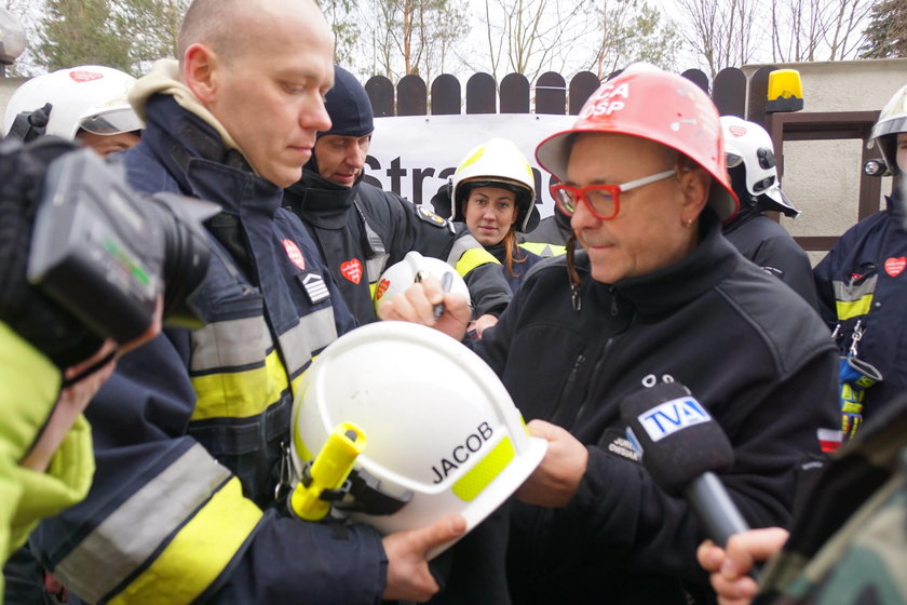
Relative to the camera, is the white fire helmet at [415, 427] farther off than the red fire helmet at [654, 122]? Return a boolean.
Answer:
false
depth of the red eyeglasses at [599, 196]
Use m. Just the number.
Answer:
1.49
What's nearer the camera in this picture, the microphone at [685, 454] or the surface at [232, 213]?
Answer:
microphone at [685, 454]
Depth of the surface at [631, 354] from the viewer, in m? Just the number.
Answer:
1.44
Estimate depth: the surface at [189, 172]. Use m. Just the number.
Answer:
1.30
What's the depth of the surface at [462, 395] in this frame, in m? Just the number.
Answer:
1.26
